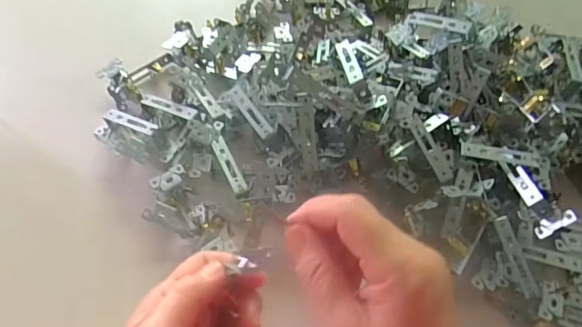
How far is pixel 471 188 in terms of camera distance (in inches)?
15.66

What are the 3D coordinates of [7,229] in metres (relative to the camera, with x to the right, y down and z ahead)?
(-0.256, 0.060, 0.396)

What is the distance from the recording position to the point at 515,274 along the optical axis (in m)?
0.375

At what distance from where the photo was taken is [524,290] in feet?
1.196

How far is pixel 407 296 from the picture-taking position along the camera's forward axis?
21.8 cm

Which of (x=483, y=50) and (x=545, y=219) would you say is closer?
(x=545, y=219)

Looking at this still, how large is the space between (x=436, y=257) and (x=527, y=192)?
18.9 centimetres

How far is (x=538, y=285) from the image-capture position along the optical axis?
1.208 feet

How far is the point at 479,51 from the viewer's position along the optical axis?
444 mm

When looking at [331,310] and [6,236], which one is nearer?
[331,310]

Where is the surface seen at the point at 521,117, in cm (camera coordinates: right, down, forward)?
(23.0, -4.6, 43.9)

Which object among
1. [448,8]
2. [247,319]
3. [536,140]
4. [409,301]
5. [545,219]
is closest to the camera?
[409,301]

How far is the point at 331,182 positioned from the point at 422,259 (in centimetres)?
18.7

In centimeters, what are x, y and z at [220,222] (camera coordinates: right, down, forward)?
(-6.4, 5.4, 40.2)

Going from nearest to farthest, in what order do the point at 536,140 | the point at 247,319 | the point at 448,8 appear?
the point at 247,319, the point at 536,140, the point at 448,8

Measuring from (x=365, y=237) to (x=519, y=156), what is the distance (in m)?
0.242

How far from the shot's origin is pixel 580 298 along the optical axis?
0.392 m

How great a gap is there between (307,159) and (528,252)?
0.729 ft

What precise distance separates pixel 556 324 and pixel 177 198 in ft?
1.163

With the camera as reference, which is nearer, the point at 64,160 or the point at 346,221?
the point at 346,221

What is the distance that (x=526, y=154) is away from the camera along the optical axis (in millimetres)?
399

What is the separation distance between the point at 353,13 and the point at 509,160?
0.261m

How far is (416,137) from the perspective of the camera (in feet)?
1.340
